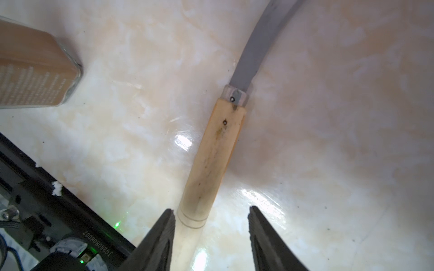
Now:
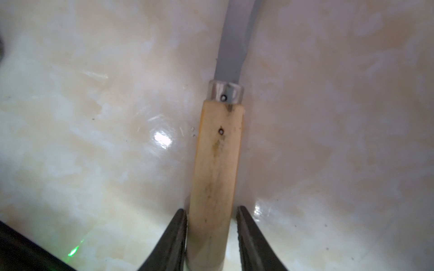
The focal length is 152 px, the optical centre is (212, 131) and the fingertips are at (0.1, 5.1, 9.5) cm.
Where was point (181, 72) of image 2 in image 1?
[202, 81]
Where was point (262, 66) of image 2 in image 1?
[265, 74]
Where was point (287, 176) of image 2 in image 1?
[288, 163]
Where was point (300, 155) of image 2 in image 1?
[298, 145]
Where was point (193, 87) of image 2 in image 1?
[211, 92]
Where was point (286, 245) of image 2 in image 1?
[290, 224]
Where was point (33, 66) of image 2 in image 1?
[101, 81]
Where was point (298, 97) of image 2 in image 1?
[295, 97]
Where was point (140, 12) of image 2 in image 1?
[173, 40]
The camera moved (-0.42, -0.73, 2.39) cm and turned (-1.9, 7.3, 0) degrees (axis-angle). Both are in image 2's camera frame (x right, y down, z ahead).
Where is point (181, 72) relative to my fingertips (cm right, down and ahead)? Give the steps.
In image 1: (202, 81)
Lens distortion: small
Corrected for the turn = (202, 81) rotated by (1.9, -7.3, 0) degrees = (182, 74)
Shift in y = 74 − 72 = 2 px, too small to triangulate
Depth by eye ≈ 8.0 cm
Right of the camera ≈ -1.6 cm
Down from the camera ≈ -2.9 cm
Offset = (right, down, depth) − fingertips = (-1.6, -2.9, 8.0) − (0.1, 5.1, 9.5) = (-1.7, -8.0, -1.5) cm
Between the fingers? no
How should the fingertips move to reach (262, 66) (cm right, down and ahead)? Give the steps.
In image 1: (265, 74)
Lens distortion: small
Corrected for the turn = (265, 74) rotated by (1.9, -7.3, 0) degrees = (245, 70)
Shift in x = 245 − 262 = -17 px
Pixels from centre = 245 − 212 = 33 px
Depth = (focal length × move right − pixels from centre × move ahead) / shift = (152 × (-0.42) − 33 × 2.39) / (-17) = (-63.84 − 78.87) / (-17) = -142.71 / (-17) = 8.4 cm
Right of the camera ≈ 2.8 cm
Down from the camera ≈ -3.4 cm
Offset = (right, down, depth) − fingertips = (2.8, -3.4, 8.4) − (0.1, 5.1, 9.5) = (2.7, -8.5, -1.1) cm
Between the fingers? no
